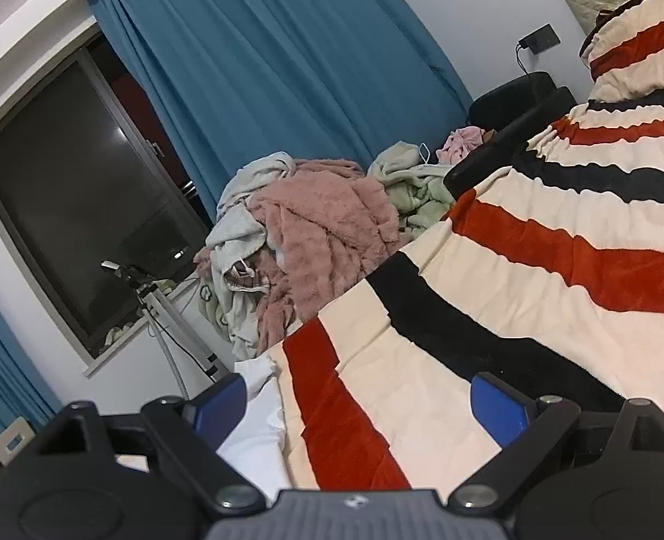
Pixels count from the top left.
front-most of point 659,377, point 160,141:
point 659,377
front-most of point 72,221, point 208,264:
point 208,264
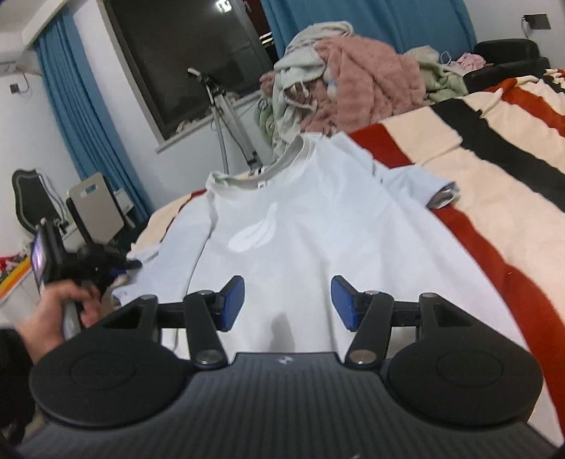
front-most of point 344,252, point 72,117:
point 344,252
front-most of point 259,329, point 503,138:
point 259,329
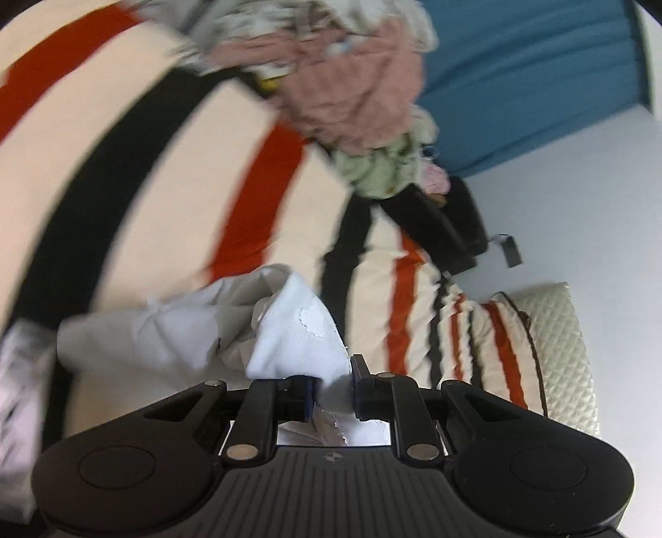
front-most of point 197,213, point 526,363:
point 197,213
front-most of point 386,103, point 111,293:
point 111,293
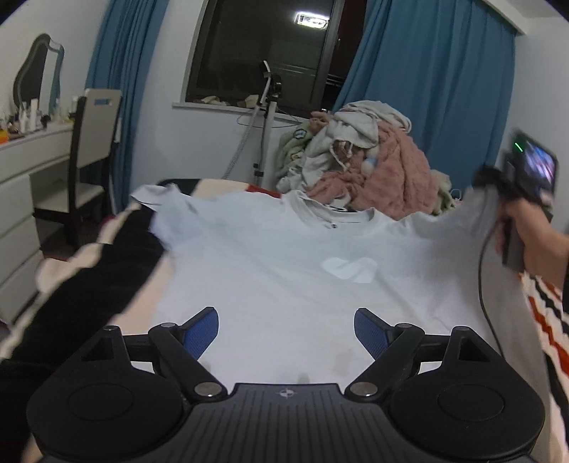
front-most of point 240,154, point 422,174:
point 422,174
front-most of point 76,217, point 169,141:
point 76,217
